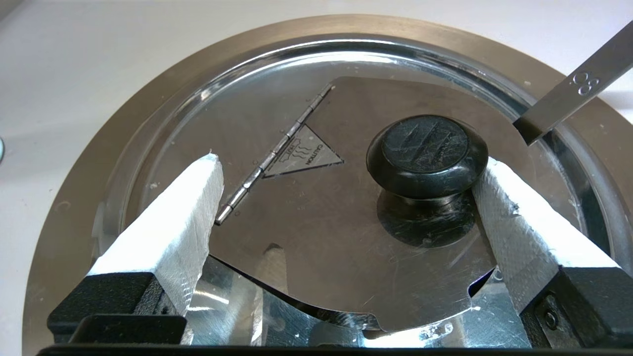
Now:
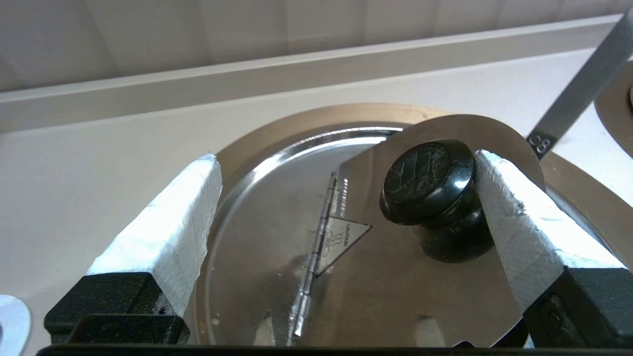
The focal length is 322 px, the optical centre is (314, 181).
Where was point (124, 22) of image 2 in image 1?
out of view
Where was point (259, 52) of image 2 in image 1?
out of view
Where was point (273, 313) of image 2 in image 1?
hidden
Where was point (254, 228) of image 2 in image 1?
[228, 117]
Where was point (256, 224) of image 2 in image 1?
[231, 114]
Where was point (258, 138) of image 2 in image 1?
[265, 34]
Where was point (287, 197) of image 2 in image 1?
[272, 95]
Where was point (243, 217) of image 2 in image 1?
[221, 105]
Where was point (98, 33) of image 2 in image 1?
out of view
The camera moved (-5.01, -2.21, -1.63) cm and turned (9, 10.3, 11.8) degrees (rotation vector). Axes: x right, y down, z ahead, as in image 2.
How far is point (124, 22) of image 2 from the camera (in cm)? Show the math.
Same point in image 1: out of view, so can't triangulate
Depth: about 29.0 cm
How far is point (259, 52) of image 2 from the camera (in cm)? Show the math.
Same point in image 1: out of view, so can't triangulate
Depth: about 33.2 cm
